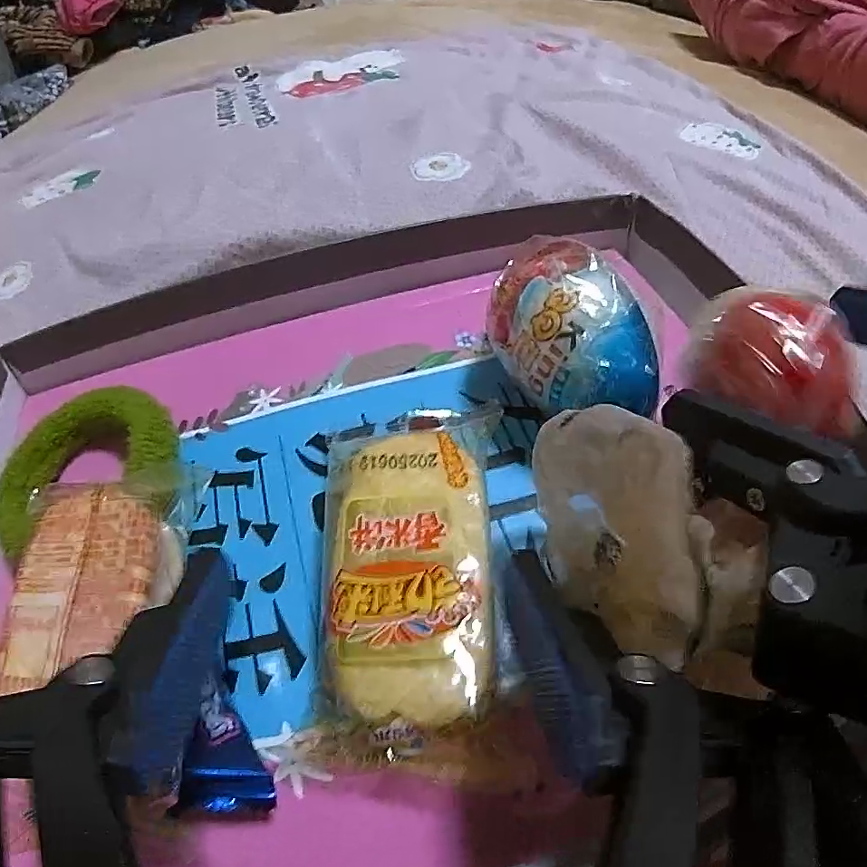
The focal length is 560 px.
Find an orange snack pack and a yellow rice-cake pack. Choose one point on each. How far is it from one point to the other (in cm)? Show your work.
Orange snack pack: pixel (72, 592), depth ≈ 11.0 cm
Yellow rice-cake pack: pixel (408, 573), depth ≈ 12.5 cm
Offset across the image ≈ 7.7 cm
Depth offset = 12.5 - 11.0 = 1.5 cm
Total distance = √(offset across the image² + depth offset²) = √(7.7² + 1.5²) = 7.8 cm
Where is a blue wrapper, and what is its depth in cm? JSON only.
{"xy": [218, 780], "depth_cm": 10.5}
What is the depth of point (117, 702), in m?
0.07
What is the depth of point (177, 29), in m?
1.21
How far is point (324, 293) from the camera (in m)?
0.23
